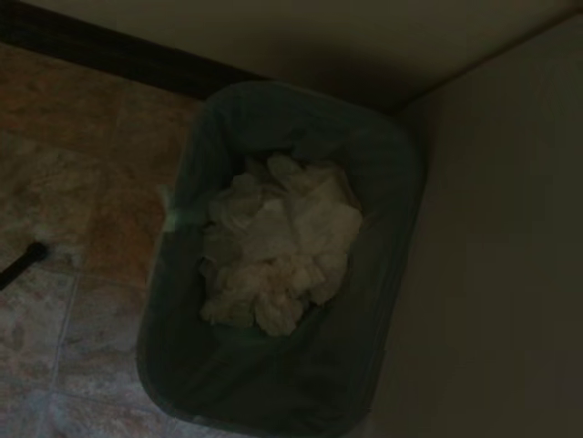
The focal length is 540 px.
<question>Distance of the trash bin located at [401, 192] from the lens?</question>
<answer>About 64.6 cm.</answer>
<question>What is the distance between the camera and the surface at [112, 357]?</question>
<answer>About 96.8 cm.</answer>
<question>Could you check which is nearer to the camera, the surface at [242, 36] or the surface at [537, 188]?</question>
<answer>The surface at [537, 188].</answer>
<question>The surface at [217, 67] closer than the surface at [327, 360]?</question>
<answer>Nope.</answer>
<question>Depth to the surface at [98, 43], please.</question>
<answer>About 91.5 cm.</answer>
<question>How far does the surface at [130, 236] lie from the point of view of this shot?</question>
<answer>About 96.3 cm.</answer>
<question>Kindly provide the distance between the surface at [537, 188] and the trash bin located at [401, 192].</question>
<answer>About 24.6 cm.</answer>
